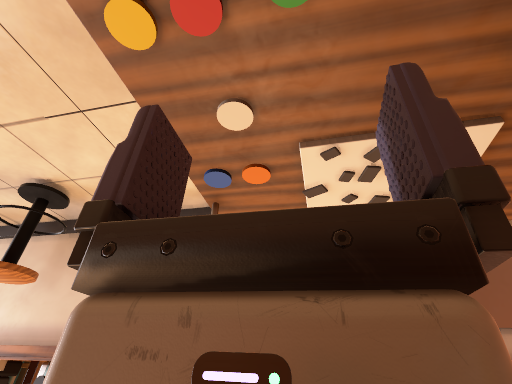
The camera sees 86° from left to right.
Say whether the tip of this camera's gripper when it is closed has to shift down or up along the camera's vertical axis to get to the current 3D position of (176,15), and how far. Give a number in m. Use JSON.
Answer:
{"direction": "up", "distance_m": 0.161}

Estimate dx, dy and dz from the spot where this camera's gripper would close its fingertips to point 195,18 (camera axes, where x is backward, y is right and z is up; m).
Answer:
(-0.176, -0.074, 0.159)

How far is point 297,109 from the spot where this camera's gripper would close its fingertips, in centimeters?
30.4

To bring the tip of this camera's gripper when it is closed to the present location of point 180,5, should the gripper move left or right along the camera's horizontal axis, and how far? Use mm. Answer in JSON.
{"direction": "left", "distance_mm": 88}

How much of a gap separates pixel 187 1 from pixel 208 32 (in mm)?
36

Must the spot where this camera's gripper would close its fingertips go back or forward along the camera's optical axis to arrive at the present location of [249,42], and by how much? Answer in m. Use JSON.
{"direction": "forward", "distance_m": 0.204}

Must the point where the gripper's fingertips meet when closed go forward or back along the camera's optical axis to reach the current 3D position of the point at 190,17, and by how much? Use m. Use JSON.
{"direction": "forward", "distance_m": 0.175}

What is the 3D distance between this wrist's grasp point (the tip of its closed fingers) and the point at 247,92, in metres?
0.28

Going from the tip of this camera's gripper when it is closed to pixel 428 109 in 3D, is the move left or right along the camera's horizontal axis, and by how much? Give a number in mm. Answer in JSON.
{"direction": "right", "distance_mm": 46}

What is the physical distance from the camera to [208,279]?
0.209 ft

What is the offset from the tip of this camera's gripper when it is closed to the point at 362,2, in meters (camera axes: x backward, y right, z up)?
(-0.166, 0.107, 0.169)

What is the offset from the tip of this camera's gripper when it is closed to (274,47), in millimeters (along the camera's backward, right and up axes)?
(-208, 15, 144)

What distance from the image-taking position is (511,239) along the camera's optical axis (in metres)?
0.06

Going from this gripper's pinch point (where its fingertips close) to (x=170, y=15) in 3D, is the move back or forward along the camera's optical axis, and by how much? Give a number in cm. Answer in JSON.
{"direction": "forward", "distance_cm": 18.2}

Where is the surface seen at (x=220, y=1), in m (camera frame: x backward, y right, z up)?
(-0.290, -0.038, 0.201)

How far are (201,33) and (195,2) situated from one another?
0.104 ft

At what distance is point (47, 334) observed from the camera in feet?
6.78

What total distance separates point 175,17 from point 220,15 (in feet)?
0.17

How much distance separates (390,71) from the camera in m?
0.10

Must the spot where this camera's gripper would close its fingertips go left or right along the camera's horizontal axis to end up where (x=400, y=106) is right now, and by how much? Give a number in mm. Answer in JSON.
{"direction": "right", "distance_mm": 42}
